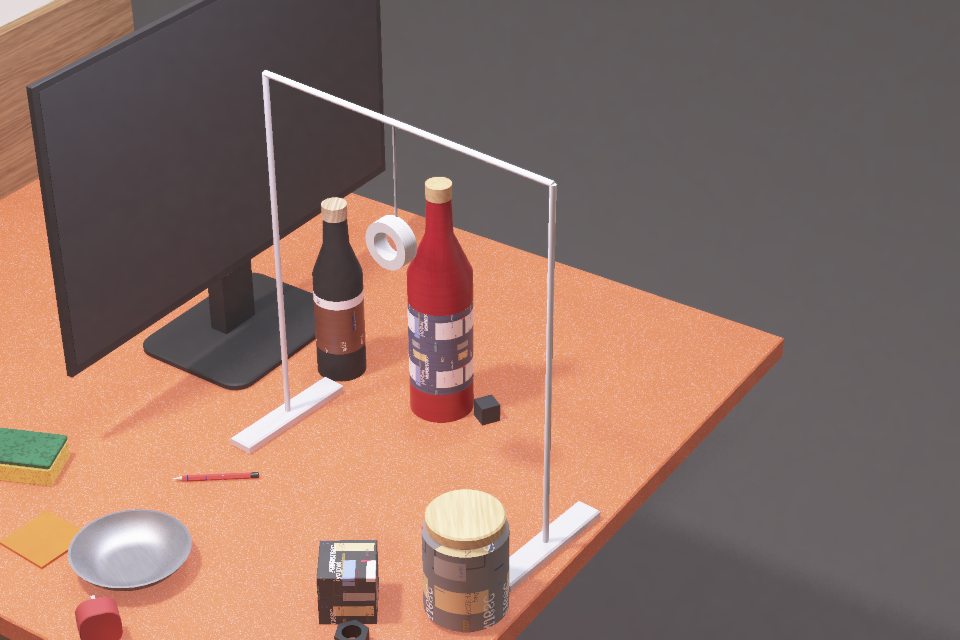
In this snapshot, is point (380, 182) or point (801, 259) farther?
point (380, 182)

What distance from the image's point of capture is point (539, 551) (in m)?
2.10

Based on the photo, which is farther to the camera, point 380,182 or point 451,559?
point 380,182

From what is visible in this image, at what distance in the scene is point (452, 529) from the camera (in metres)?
1.96

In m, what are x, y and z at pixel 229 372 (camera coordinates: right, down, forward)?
(-0.304, 0.064, 2.390)

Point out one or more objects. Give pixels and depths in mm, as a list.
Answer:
- bottle [440, 316]: 2238 mm
- box [347, 581]: 1994 mm

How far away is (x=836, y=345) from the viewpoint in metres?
3.82

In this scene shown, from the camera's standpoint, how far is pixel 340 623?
2.00m

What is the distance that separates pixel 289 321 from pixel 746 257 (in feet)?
5.89

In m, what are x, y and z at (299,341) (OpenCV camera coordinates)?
(-0.224, 0.027, 2.446)

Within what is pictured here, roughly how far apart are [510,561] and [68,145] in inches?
25.40

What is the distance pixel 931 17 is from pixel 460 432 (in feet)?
10.35

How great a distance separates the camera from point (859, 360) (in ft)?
12.38

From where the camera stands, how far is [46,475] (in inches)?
86.99

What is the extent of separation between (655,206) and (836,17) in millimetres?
1114

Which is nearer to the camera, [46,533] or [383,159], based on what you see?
[46,533]

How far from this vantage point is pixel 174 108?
7.295 feet

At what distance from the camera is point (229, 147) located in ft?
7.64
